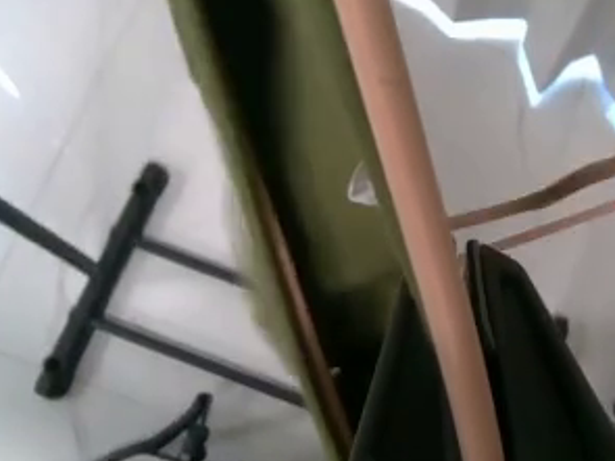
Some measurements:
**Question:** Need depth of the spot at column 190, row 195 from the camera. [millimeters]
**Answer:** 1192 mm

**Question:** How far does the camera sit from the spot at column 44, row 338 (millimeters)?
**Answer:** 1135 mm

**Question:** How far back from the lens is the spot at column 236, row 343 (millimeters)?
**Answer:** 1110 mm

**Question:** Compute the depth of the spot at column 566, row 230 in camera coordinates. [millimeters]
**Answer:** 1128 mm

